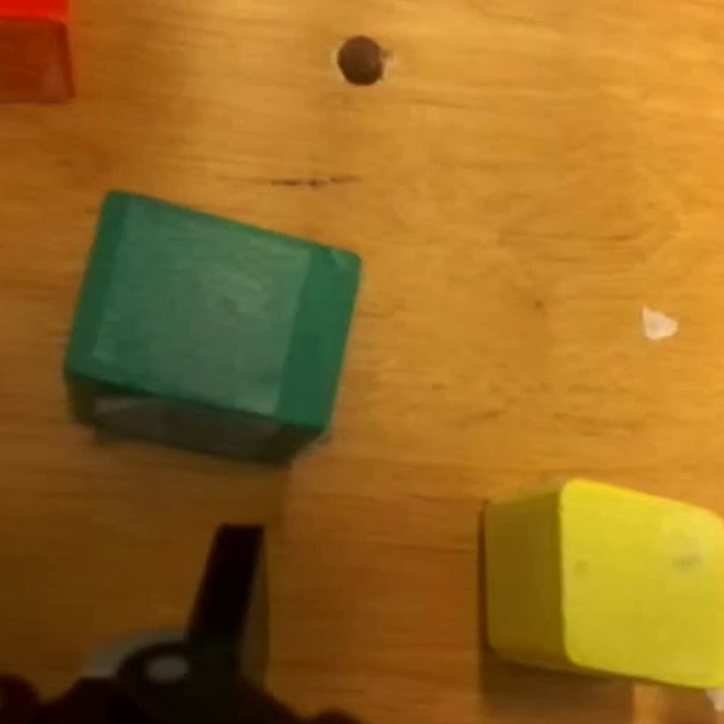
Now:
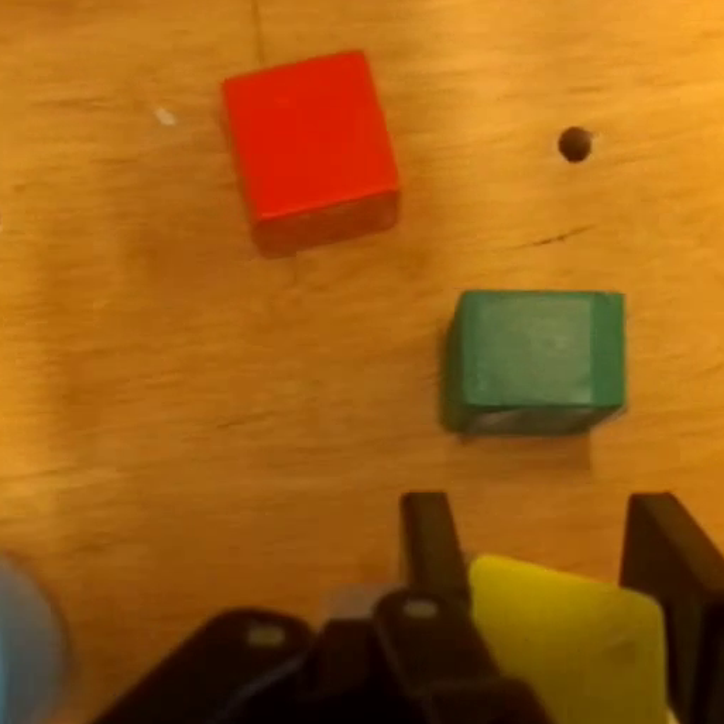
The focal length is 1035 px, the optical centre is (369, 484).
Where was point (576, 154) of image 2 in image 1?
[361, 75]
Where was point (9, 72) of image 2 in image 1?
out of view
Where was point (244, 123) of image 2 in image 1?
out of view
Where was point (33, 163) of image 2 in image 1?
out of view
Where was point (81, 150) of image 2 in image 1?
out of view
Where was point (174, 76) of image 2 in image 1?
out of view
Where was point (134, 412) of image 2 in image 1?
out of view
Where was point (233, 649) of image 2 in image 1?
on the gripper
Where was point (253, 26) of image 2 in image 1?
out of view
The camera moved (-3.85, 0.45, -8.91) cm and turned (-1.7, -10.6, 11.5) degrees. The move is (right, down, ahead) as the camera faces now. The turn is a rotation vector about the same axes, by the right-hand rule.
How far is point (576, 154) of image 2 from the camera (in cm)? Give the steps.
In image 1: (361, 75)
Lens distortion: small
Without the rotation = (361, 75) rotated by (1.7, 10.6, -11.5) degrees = (467, 26)
Parallax in y = 26 - 154 = -128 px
Pixels from centre = 26 - 484 = -458 px
Depth = (focal length · move down - pixels from centre · move ahead) / parallax = (1035 · 0.45 - (-458) · (-8.91)) / (-128) = (465.75 - 4080.78) / (-128) = -3615.03 / (-128) = 28.2 cm
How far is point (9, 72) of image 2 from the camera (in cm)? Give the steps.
In image 1: out of view, so can't triangulate
Depth ≈ 27.9 cm
